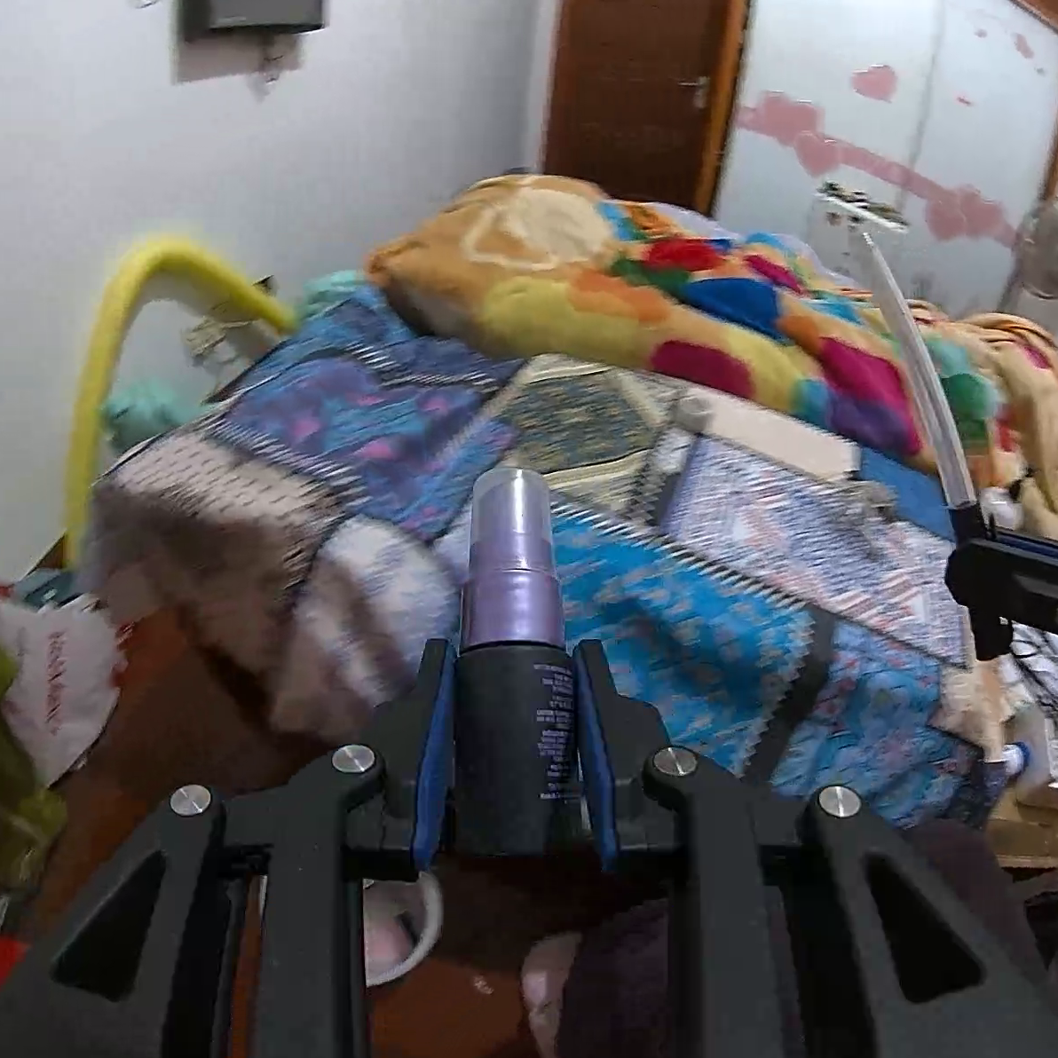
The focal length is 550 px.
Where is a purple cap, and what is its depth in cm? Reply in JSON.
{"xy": [513, 587], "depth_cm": 11.4}
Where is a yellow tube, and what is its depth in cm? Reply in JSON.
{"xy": [158, 255], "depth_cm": 82.3}
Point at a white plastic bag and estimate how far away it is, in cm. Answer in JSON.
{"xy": [69, 659], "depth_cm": 61.2}
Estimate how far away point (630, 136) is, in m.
2.26
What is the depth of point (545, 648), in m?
0.11
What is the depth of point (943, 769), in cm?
32.5
